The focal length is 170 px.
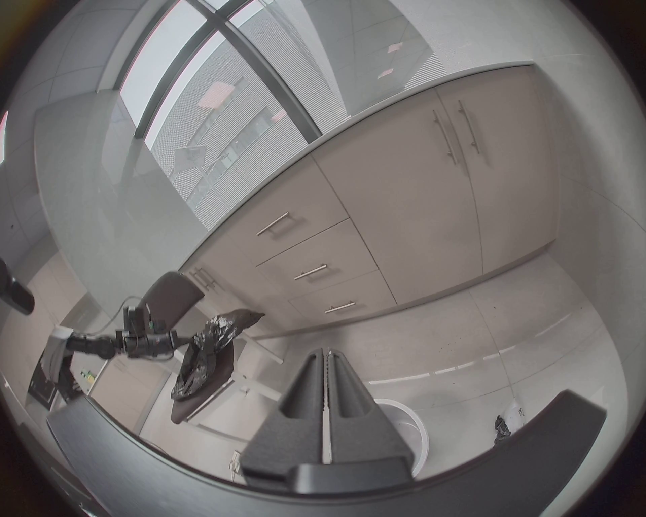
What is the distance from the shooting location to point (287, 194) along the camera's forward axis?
0.503 meters

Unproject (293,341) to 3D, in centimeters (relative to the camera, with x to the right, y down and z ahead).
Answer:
(-18.7, 52.7, 104.4)

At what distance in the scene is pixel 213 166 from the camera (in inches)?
35.01

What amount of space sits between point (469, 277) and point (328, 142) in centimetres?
69.2

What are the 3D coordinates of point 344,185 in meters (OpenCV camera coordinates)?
(0.061, -0.204, 0.463)

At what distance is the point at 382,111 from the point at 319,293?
0.665 metres

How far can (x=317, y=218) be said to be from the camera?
0.534 metres

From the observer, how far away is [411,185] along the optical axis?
1.392 feet

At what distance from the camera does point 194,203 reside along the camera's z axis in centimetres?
107.3

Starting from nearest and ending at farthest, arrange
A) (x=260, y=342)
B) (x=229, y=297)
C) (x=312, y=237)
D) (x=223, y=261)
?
(x=312, y=237) → (x=223, y=261) → (x=229, y=297) → (x=260, y=342)

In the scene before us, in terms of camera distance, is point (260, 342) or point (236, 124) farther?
point (260, 342)

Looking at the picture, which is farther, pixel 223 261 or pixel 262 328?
pixel 262 328

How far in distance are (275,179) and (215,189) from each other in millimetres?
785

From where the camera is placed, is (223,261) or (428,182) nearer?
(428,182)

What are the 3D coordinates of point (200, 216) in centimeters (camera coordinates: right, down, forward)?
(-93.6, -32.2, 113.9)

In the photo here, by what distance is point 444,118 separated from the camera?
29.6 centimetres

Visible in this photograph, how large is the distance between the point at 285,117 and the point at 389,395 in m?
1.270

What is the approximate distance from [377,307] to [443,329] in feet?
0.972

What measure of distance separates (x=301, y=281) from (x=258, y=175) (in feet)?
2.153

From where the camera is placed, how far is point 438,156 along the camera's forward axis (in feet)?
1.180

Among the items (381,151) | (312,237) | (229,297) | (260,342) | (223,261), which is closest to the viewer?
(381,151)

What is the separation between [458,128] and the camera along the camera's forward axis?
29.8cm

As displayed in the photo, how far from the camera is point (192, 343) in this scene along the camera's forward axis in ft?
1.714
